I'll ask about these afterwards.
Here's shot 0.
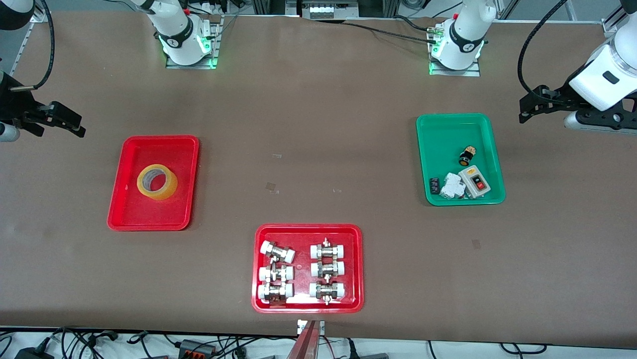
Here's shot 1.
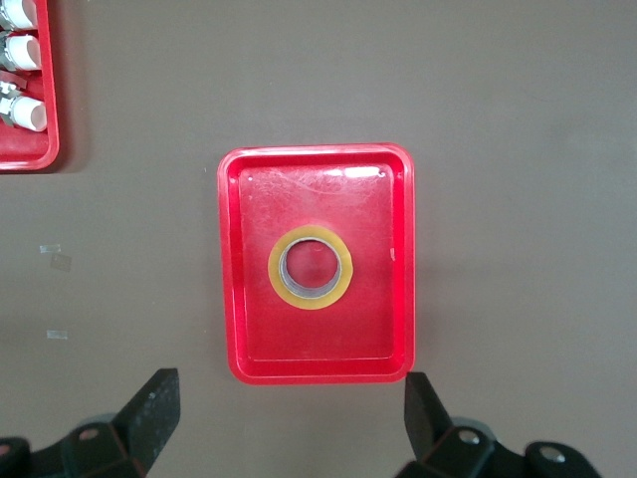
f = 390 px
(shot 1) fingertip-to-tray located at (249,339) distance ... 43cm.
